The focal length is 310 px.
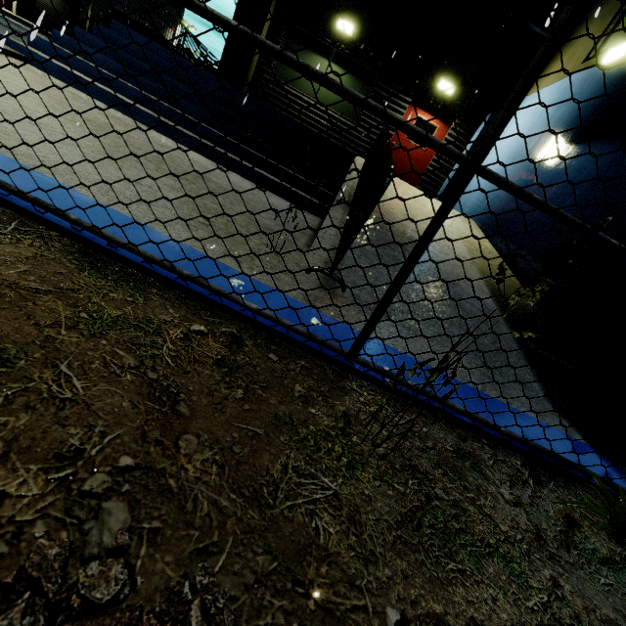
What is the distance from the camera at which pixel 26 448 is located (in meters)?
0.71

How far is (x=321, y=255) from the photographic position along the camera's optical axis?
2947mm

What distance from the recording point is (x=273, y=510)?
85 centimetres

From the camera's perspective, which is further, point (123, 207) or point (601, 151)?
point (601, 151)

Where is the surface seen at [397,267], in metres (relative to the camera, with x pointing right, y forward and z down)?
(0.96, 3.55, -0.52)

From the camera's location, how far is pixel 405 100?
31.7 ft

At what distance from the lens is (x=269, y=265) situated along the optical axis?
2393mm

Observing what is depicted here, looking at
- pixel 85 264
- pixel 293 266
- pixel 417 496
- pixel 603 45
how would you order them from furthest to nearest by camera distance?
pixel 603 45 → pixel 293 266 → pixel 85 264 → pixel 417 496

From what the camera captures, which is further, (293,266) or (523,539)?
(293,266)

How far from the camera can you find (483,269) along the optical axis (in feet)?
16.7

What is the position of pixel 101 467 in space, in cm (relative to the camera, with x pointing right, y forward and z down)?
(-50, 74, 37)

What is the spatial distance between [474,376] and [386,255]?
1751mm

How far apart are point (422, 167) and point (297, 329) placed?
1075 centimetres

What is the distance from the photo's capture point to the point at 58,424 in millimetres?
782

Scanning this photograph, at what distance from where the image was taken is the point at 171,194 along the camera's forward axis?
2.81 metres

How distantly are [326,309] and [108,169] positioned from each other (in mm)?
2144

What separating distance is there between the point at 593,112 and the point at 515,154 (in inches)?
81.6

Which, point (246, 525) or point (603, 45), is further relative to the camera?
point (603, 45)

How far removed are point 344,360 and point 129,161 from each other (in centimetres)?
300

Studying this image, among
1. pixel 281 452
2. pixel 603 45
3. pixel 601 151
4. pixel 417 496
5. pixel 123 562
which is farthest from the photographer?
pixel 603 45

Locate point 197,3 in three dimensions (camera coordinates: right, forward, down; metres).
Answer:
(-0.42, 1.13, -1.12)

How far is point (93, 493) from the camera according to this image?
27.3 inches

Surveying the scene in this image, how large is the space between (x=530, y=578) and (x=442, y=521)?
33 centimetres
